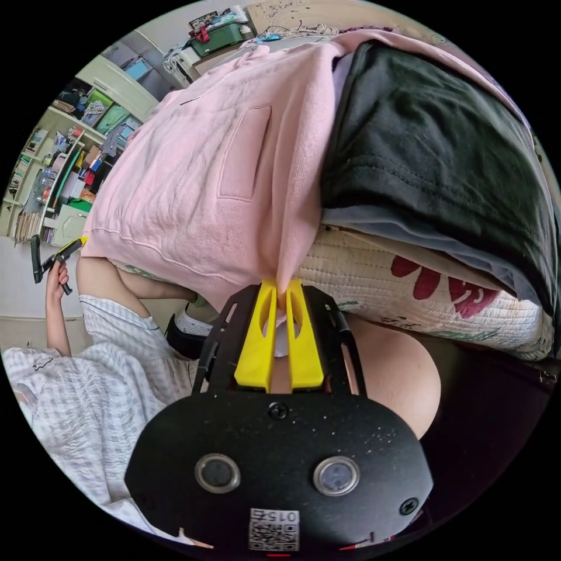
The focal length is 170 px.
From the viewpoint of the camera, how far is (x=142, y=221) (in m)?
0.208

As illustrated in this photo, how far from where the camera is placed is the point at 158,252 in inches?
9.00

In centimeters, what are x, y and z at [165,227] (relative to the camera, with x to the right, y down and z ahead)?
(-16.9, -8.5, 20.7)

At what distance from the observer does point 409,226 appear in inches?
3.61

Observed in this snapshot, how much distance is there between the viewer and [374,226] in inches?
4.46

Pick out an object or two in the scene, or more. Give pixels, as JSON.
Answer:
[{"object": "black garment", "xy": [444, 152]}, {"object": "pink long sleeve", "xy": [222, 175]}, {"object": "quilted bed cover", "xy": [409, 274]}]

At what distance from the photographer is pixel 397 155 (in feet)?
0.224

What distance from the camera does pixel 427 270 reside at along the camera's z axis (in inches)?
5.26

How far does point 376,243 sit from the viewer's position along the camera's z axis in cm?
13.7

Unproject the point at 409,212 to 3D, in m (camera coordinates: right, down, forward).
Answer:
(0.085, -0.047, 0.081)

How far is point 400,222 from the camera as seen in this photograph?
9.2 centimetres
